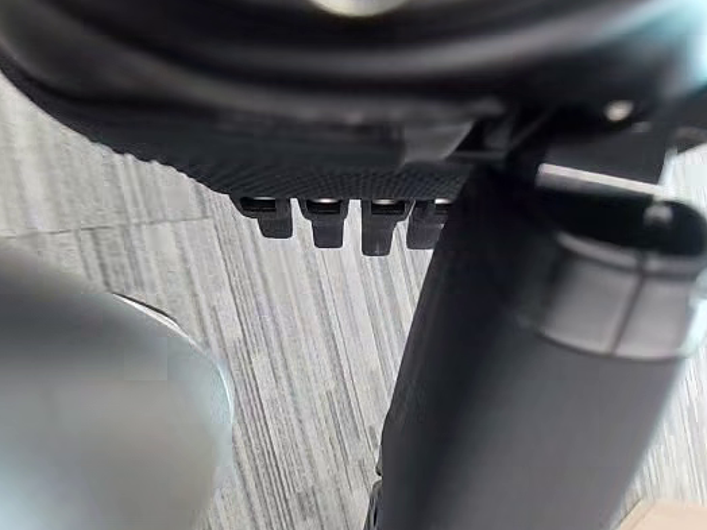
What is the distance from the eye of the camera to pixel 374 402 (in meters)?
0.74

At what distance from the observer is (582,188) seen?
0.04m

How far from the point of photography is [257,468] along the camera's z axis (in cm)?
60.8

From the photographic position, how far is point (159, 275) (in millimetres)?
565

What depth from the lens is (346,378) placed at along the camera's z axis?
2.345ft

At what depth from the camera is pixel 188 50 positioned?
4.2 cm

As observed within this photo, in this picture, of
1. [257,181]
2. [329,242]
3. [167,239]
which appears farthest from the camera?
[167,239]

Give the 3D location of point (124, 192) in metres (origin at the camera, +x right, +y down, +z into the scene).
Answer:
(-0.309, -0.098, 0.554)

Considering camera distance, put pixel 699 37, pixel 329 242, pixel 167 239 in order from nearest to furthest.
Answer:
pixel 699 37, pixel 329 242, pixel 167 239

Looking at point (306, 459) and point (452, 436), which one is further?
point (306, 459)

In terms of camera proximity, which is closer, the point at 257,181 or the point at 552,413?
the point at 552,413

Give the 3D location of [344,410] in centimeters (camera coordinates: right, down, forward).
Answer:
(-1.6, 26.4, 70.7)

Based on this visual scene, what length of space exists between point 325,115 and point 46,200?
1.964 ft

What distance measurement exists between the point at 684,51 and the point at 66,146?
642 mm

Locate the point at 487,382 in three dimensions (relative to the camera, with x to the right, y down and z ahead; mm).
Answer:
(16, 14, 47)

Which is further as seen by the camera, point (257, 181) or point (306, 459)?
point (306, 459)

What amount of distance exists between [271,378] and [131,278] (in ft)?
0.83

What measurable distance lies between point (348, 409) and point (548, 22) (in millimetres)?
731

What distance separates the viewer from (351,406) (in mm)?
715

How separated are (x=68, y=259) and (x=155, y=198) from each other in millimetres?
135

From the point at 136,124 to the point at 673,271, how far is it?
6.1 centimetres

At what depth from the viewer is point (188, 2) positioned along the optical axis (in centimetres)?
4.0

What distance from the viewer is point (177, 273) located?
0.58 metres
